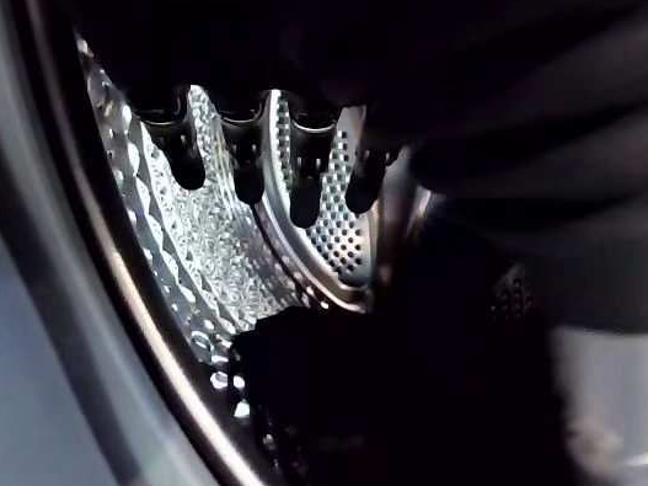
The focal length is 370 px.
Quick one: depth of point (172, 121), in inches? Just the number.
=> 4.3
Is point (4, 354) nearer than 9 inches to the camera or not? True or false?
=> True
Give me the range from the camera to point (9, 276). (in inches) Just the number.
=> 4.4
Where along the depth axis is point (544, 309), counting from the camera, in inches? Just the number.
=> 5.6
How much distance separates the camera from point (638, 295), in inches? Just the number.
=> 4.3
